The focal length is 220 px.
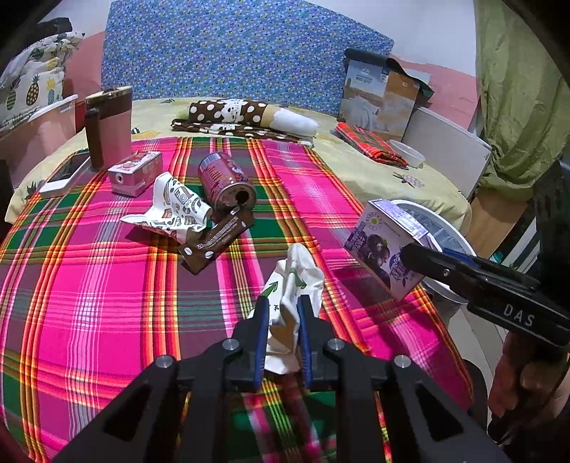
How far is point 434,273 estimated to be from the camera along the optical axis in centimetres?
11.4

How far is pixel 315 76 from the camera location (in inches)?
43.34

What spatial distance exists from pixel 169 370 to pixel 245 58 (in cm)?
145.1

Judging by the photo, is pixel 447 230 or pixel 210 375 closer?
pixel 210 375

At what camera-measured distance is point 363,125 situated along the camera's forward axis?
1110 millimetres

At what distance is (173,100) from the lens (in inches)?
36.67

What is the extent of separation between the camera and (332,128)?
107.0cm

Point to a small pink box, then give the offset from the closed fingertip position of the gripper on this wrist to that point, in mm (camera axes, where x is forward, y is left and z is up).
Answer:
[135, 173], offset (84, 178, 123)

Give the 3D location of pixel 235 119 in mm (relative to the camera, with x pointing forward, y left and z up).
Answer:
(637, 156, 420)

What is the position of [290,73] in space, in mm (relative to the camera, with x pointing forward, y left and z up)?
(1063, -54, 1074)

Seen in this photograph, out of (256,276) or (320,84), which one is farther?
(320,84)

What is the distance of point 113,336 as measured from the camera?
0.384 ft

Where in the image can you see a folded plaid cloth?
[370,144]

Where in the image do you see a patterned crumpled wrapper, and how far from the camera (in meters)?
[175,210], 0.199 meters

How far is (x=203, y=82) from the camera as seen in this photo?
0.98m

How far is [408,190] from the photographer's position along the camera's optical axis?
679 mm

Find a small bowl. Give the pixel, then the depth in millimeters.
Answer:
[406,152], 953 millimeters

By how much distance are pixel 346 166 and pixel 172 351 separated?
0.68 metres

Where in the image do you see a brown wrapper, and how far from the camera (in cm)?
(217, 238), 19.9 cm

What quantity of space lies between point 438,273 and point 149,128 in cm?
86.3

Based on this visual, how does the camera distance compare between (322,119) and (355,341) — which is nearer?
(355,341)

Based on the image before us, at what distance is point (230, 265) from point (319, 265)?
86 mm

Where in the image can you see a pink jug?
(110,124)
